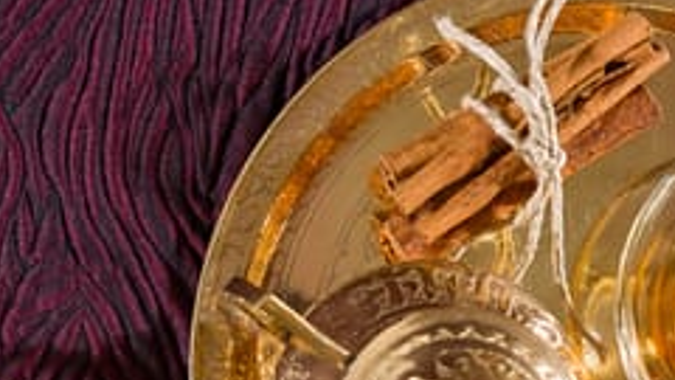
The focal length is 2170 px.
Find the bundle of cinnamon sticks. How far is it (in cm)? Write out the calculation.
Position in the image: (490, 170)
Opposite edges: (378, 235), (665, 49)
Apparent span = √((665 − 378)² + (235 − 49)²) = 342 px
Physical span ≈ 9.5 cm
Depth = focal length × physical span / apparent span = 2170 × 9.5 / 342 = 60.3 cm
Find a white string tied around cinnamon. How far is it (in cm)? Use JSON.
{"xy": [532, 114], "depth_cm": 58.6}
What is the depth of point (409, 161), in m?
0.603
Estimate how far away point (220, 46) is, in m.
0.636
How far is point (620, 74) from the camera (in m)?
0.601
